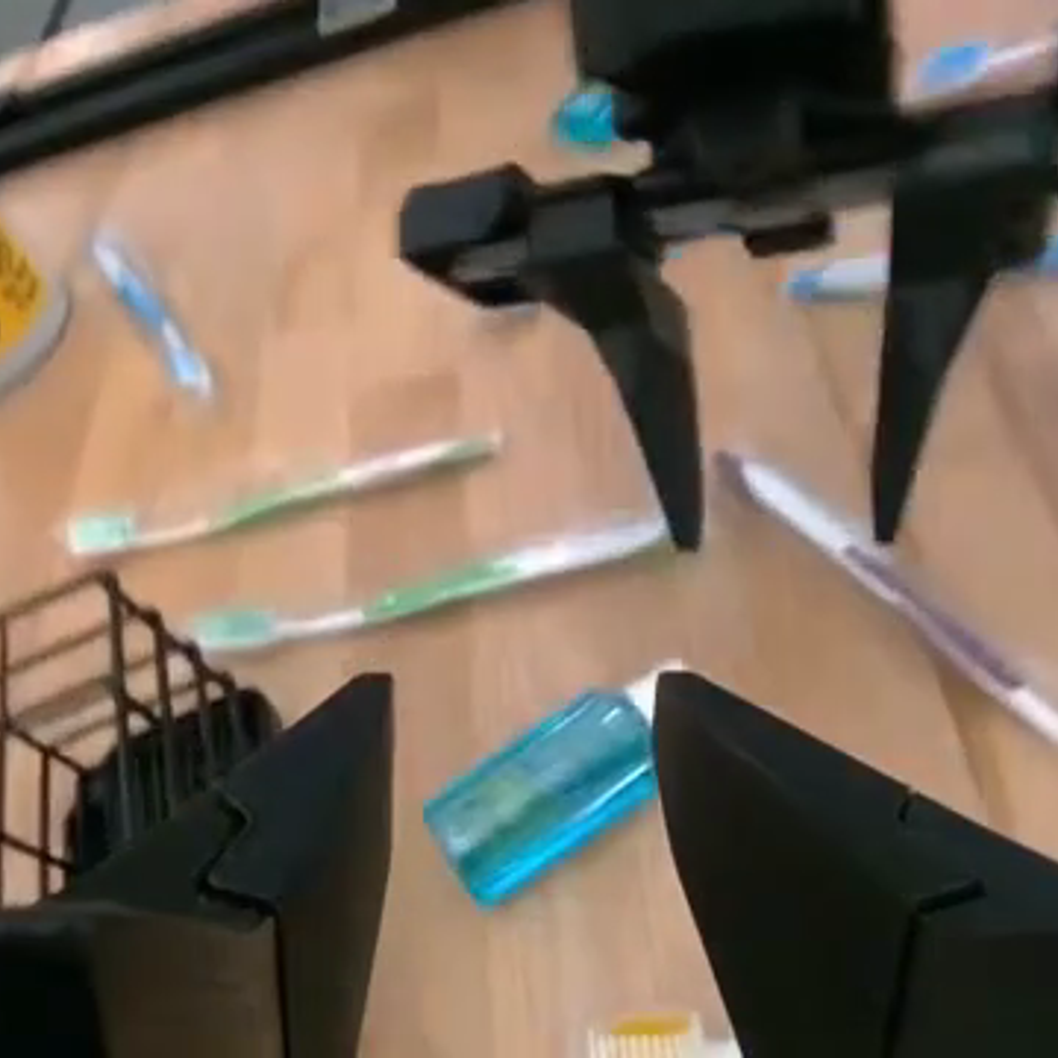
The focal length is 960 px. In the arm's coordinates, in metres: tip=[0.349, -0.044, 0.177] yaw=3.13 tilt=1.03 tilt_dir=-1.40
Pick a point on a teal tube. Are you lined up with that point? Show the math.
Teal tube: pixel (542, 794)
Going straight down, the gripper lands at: (673, 1017)
Offset right in the picture ≈ -0.027 m
Offset up in the picture ≈ 0.057 m
Picture right, in the arm's axes = (cos(yaw), sin(yaw)) = (cos(3.13), sin(3.13)) = (-1.000, 0.012)
Picture up, in the arm's axes = (-sin(yaw), cos(yaw)) = (-0.012, -1.000)
Move = offset right * picture right + offset up * picture up = -0.027 * (-1.000, 0.012) + 0.057 * (-0.012, -1.000) = (0.026, -0.057) m
New position = tip + move = (0.349, -0.044) + (0.026, -0.057) = (0.375, -0.101) m
Distance to move = sqrt(0.026^2 + (-0.057)^2) = 0.063 m
Lined up (within 0.02 m)? 0.063 >= 0.02, so no
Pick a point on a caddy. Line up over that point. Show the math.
Caddy: pixel (57, 733)
Going straight down, the gripper lands at: (673, 1017)
Offset right in the picture ≈ -0.219 m
Offset up in the picture ≈ 0.112 m
Picture right, in the arm's axes = (cos(yaw), sin(yaw)) = (cos(3.13), sin(3.13)) = (-1.000, 0.012)
Picture up, in the arm's axes = (-sin(yaw), cos(yaw)) = (-0.012, -1.000)
Move = offset right * picture right + offset up * picture up = -0.219 * (-1.000, 0.012) + 0.112 * (-0.012, -1.000) = (0.218, -0.115) m
New position = tip + move = (0.349, -0.044) + (0.218, -0.115) = (0.567, -0.159) m
Distance to move = sqrt(0.218^2 + (-0.115)^2) = 0.246 m
Lined up already (within 0.02 m)? 0.246 >= 0.02, so no
